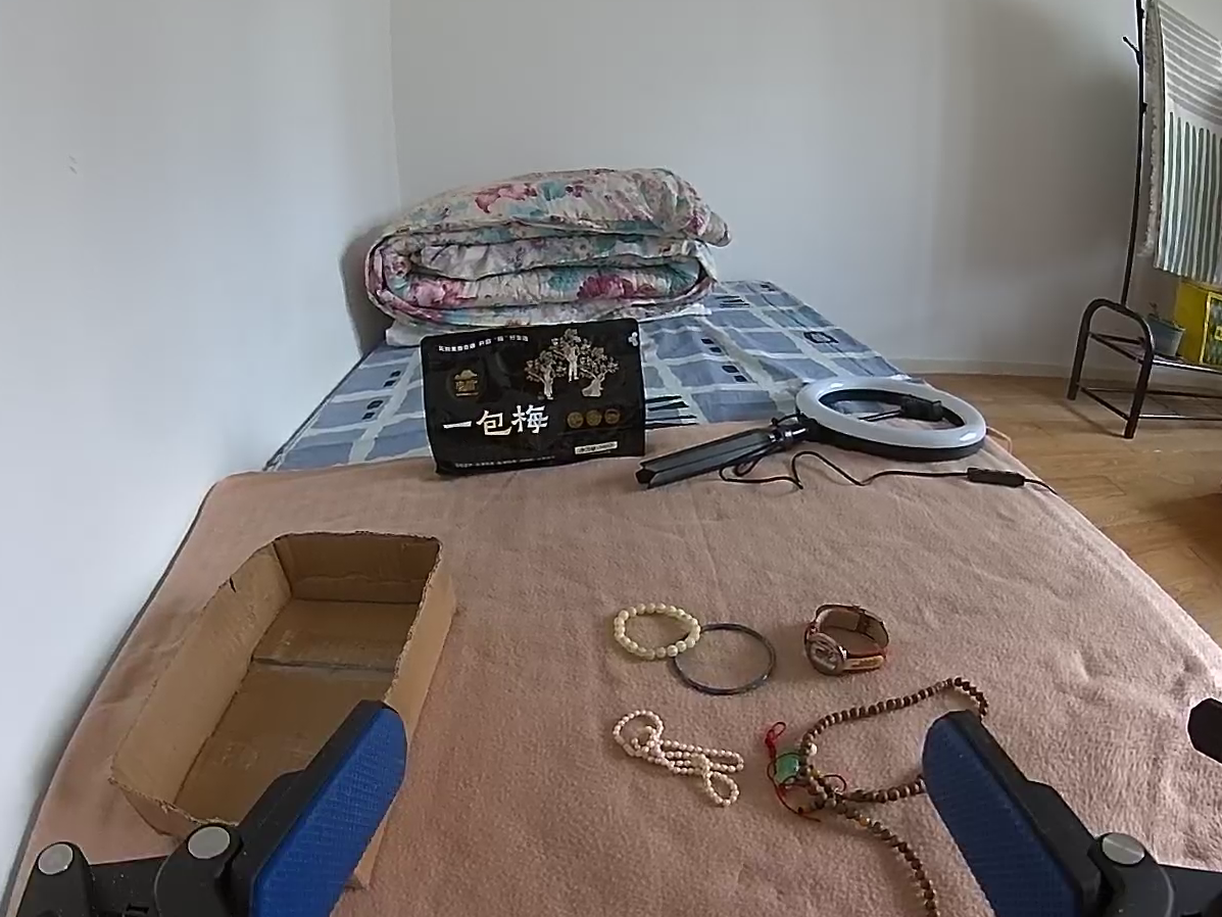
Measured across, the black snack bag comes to 5.8 inches.
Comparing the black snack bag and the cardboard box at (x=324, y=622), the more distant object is the black snack bag.
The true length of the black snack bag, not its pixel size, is 9.3 inches.
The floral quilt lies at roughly 46.5 inches from the camera.
